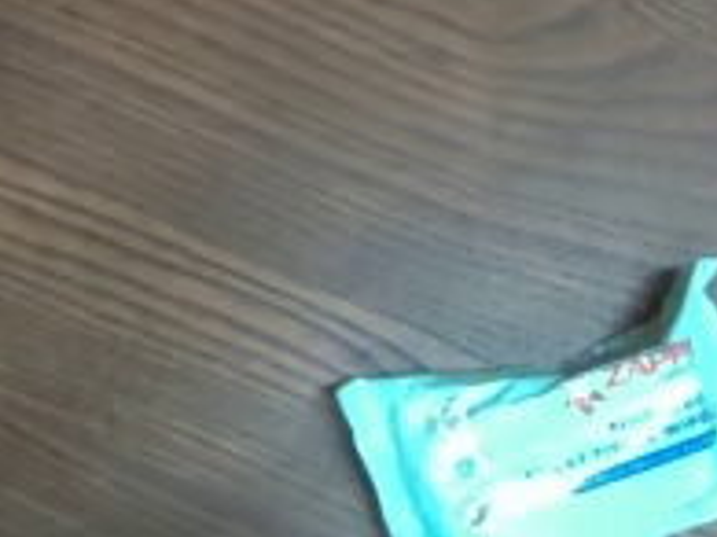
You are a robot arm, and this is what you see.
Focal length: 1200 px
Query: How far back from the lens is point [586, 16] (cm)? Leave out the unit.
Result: 40.1
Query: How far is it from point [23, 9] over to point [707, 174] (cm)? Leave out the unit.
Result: 22.5
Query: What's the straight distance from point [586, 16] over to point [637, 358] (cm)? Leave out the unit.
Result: 11.9
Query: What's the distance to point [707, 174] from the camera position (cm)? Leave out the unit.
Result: 39.7
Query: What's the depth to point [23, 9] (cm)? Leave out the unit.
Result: 38.2
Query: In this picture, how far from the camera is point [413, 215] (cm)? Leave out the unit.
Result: 38.5
